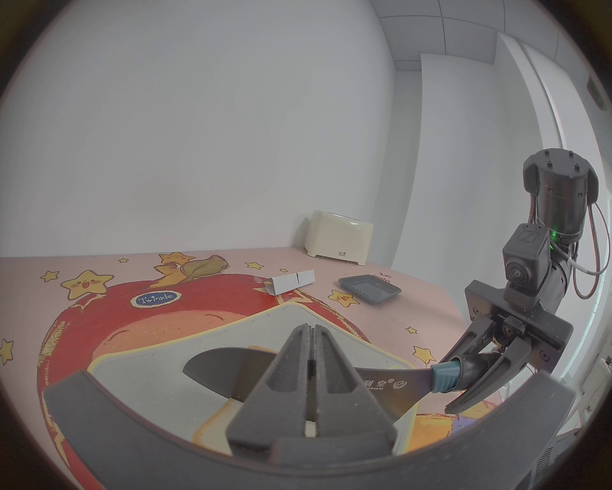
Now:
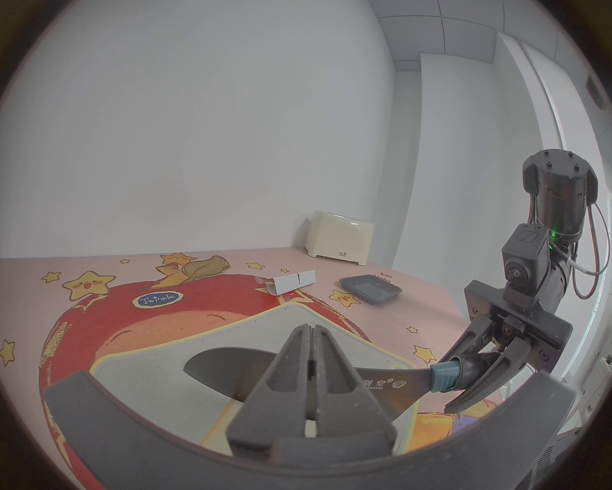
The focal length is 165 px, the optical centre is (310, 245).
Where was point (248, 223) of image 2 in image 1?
[256, 169]
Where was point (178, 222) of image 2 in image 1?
[180, 160]
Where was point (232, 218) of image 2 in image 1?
[239, 161]
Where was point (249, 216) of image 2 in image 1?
[257, 162]
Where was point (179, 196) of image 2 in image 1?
[183, 131]
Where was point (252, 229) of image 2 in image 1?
[260, 176]
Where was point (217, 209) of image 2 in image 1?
[224, 149]
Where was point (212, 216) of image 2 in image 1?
[218, 157]
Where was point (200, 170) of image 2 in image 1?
[207, 107]
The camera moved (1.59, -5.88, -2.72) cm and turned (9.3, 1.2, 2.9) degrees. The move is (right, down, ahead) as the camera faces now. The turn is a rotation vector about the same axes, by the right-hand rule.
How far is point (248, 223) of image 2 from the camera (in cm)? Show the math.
Same point in image 1: (256, 169)
Lens distortion: too large to triangulate
Depth by eye: about 42.6 cm
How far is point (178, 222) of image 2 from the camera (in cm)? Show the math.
Same point in image 1: (180, 160)
Lens distortion: too large to triangulate
Depth by eye: about 27.8 cm
